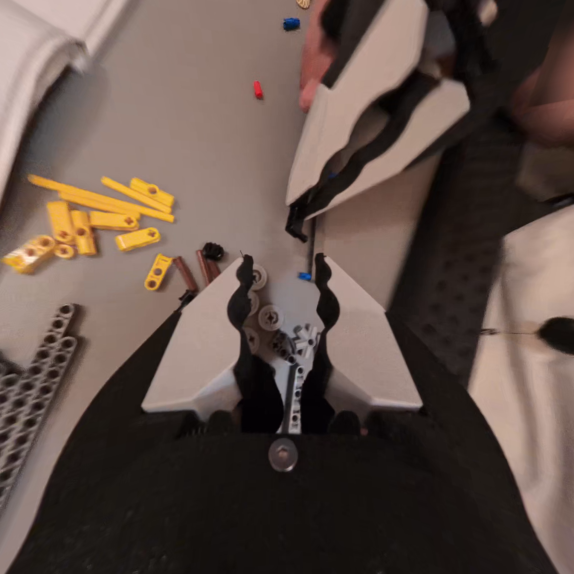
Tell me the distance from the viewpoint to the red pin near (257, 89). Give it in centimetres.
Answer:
About 18 cm.
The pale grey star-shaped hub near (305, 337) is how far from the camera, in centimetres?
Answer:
About 18 cm.
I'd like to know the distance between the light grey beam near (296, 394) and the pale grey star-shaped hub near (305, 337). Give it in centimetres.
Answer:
About 4 cm.
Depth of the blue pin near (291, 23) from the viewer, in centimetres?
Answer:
About 20 cm.
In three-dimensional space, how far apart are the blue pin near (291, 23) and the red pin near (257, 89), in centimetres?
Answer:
About 7 cm.
